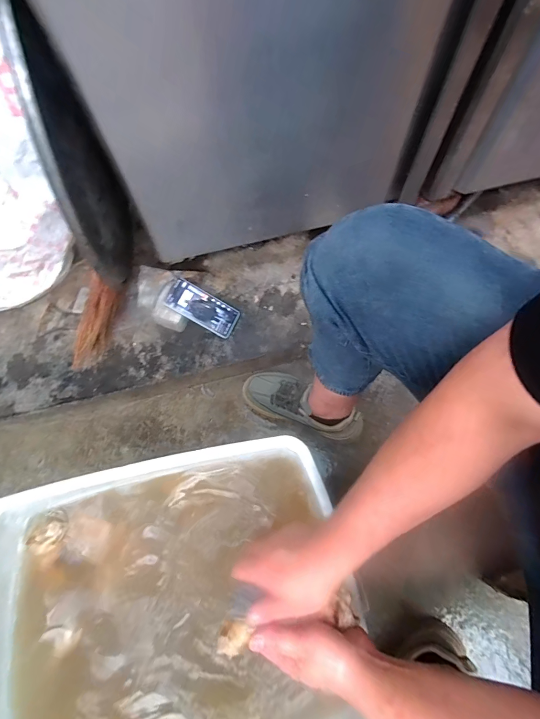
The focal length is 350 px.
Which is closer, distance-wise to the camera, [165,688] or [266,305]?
[165,688]

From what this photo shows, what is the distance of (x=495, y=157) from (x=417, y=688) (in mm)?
907

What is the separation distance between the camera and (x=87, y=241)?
0.534m

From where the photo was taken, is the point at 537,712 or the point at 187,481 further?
the point at 187,481

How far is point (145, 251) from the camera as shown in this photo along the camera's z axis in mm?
936

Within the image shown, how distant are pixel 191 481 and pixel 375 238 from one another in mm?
459

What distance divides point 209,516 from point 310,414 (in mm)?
278

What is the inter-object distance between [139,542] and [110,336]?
493mm

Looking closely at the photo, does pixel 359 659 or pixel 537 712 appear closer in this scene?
pixel 537 712

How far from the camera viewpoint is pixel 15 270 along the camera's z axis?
0.774 m

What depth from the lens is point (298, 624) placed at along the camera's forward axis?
1.244 feet

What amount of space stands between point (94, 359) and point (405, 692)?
794 millimetres

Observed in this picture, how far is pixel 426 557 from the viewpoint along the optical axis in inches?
28.59

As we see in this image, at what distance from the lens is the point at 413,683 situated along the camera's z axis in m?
0.326

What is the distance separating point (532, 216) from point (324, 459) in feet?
2.811

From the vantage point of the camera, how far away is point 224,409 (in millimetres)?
859

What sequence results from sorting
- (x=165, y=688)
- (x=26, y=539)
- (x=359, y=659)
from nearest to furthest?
(x=359, y=659)
(x=165, y=688)
(x=26, y=539)

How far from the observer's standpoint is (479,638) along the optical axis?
2.141ft

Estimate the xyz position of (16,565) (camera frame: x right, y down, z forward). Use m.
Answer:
(-0.382, 0.312, 0.521)

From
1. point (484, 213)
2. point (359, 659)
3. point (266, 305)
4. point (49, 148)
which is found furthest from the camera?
point (484, 213)

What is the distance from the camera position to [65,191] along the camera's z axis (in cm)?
46.8

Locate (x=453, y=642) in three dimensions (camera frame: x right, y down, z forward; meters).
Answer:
(0.331, 0.511, 0.623)

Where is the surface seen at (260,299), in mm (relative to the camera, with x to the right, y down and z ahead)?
(-24, -148, 852)
